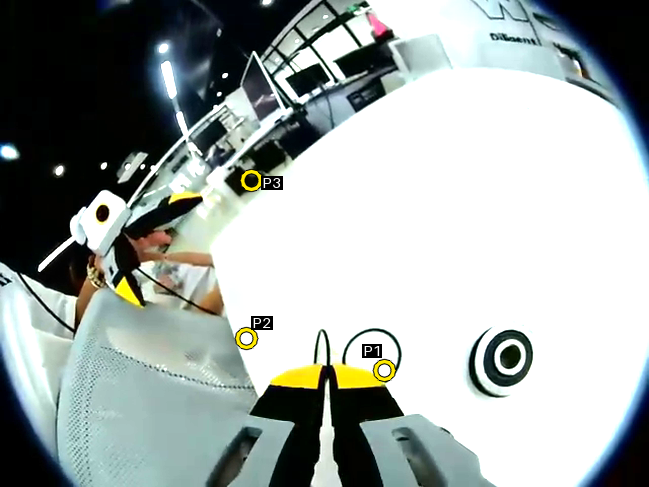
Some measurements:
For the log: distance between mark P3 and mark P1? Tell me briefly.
The real-world distance between mark P3 and mark P1 is approximately 402.2 cm.
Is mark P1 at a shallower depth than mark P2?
yes
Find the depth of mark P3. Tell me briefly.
From the lens, mark P3 is about 357.1 cm away.
